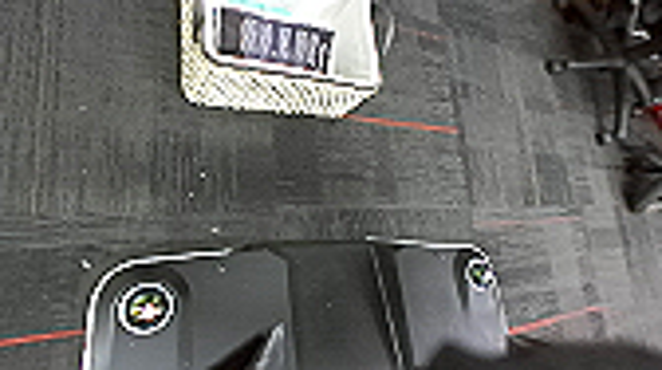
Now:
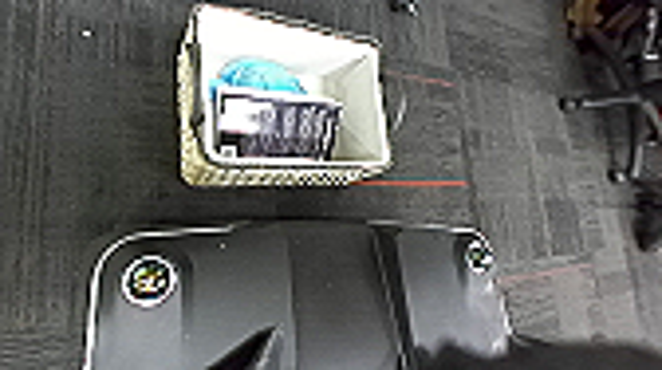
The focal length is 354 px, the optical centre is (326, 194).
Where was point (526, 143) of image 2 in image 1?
[514, 99]
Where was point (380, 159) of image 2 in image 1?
[369, 78]
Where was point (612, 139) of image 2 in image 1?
[599, 105]
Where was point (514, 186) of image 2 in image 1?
[502, 138]
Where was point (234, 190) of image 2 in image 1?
[233, 112]
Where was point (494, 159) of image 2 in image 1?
[483, 110]
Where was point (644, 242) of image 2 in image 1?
[632, 202]
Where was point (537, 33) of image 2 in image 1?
[524, 0]
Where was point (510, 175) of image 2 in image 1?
[498, 127]
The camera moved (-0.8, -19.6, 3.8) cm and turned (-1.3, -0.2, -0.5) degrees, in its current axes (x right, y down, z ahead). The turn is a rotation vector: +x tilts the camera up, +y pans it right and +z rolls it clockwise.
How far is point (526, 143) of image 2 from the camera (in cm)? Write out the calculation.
Same point in image 1: (514, 99)
Lens distortion: small
Corrected for the turn = (514, 99) rotated by (1.3, 0.2, 0.5) degrees = (518, 92)
Parallax in y = 92 - 143 = -51 px
Pixels from centre = 92 - 194 = -102 px
Depth = (focal length * move down - pixels from centre * move ahead) / parallax = (354 * (-19.6) - (-102) * 3.8) / (-51) = (-6938.4 - (-387.6)) / (-51) = -6550.8 / (-51) = 128.4 cm
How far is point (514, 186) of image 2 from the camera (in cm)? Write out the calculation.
Same point in image 1: (502, 138)
Lens distortion: small
Corrected for the turn = (502, 138) rotated by (1.3, 0.2, 0.5) degrees = (505, 131)
Parallax in y = 131 - 186 = -55 px
Pixels from centre = 131 - 194 = -63 px
Depth = (focal length * move down - pixels from centre * move ahead) / parallax = (354 * (-19.6) - (-63) * 3.8) / (-55) = (-6938.4 - (-239.4)) / (-55) = -6699 / (-55) = 121.8 cm
